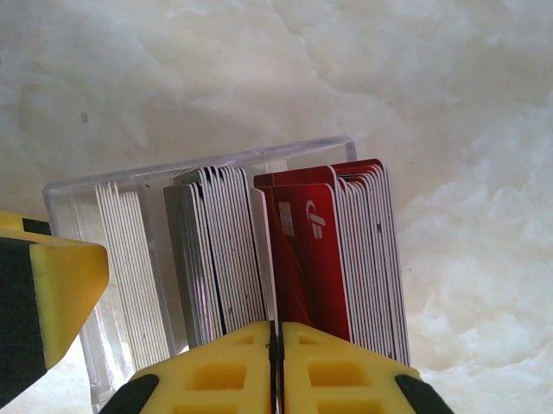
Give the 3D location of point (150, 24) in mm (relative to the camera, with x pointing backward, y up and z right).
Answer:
(-151, 83, -56)

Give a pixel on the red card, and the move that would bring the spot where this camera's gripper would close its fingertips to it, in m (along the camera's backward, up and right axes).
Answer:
[302, 250], offset (-0.001, 0.024, 0.007)

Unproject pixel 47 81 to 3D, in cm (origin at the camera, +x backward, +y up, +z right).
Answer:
(-14.9, 5.8, -10.2)

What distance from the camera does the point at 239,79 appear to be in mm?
156

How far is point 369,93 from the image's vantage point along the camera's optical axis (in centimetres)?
16.2

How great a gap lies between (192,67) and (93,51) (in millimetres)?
44

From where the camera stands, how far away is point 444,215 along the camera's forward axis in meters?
0.171

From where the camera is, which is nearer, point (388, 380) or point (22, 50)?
point (388, 380)

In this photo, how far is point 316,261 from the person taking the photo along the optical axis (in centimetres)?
9.0

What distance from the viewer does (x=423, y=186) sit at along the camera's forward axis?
16.9 cm

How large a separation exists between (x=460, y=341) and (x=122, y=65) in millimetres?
217

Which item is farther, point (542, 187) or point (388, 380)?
point (542, 187)

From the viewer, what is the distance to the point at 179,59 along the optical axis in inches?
6.03

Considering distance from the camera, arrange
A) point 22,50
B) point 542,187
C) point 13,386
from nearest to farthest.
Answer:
point 13,386 → point 22,50 → point 542,187

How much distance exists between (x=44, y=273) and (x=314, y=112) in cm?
12.4

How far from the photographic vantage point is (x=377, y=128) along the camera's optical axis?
0.164 metres

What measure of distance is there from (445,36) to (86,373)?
0.239 metres

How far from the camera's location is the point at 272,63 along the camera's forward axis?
0.514 feet
